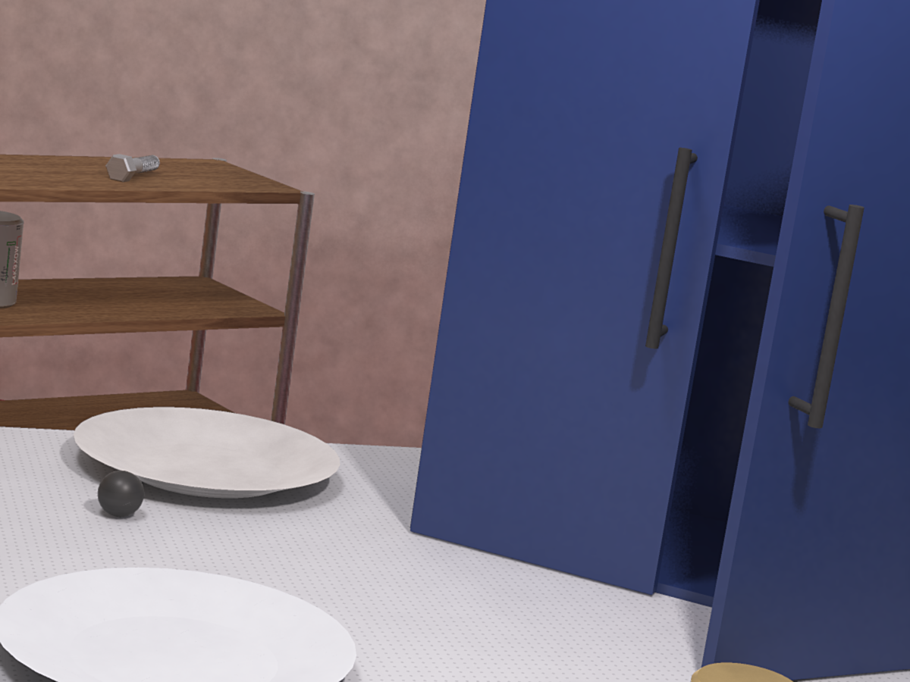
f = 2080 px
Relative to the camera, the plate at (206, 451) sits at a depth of 6.5 feet.
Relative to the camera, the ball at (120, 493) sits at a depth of 5.8 feet.
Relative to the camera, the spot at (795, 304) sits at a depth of 5.0 feet.
